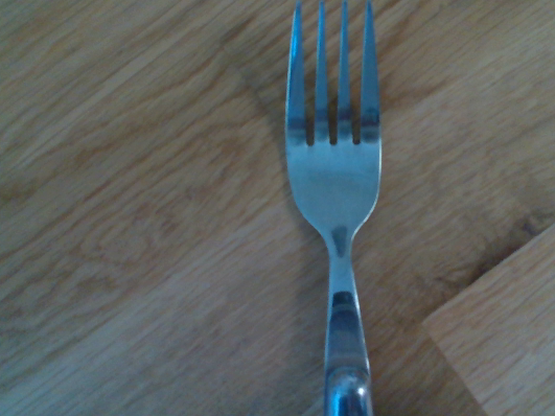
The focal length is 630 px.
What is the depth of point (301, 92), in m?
0.179
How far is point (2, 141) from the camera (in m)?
0.182
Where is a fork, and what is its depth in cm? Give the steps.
Location: (333, 176)
Edges: (298, 207), (374, 207)
Size in pixels = 374 - 298 = 76 px
True size: about 2.1 cm
Depth = focal length * true size / size in pixels = 630 * 2.1 / 76 = 17.4 cm
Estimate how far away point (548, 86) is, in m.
0.185
